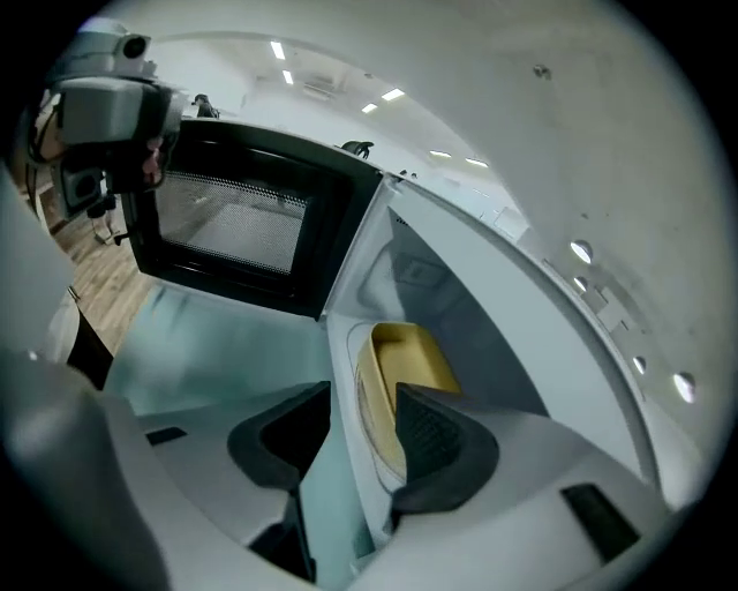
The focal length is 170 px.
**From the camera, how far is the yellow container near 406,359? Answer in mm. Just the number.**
238

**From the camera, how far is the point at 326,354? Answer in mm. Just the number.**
259

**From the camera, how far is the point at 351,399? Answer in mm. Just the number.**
195

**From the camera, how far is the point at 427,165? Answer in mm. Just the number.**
4808

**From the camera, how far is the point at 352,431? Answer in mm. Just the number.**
173

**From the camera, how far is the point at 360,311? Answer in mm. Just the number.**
281

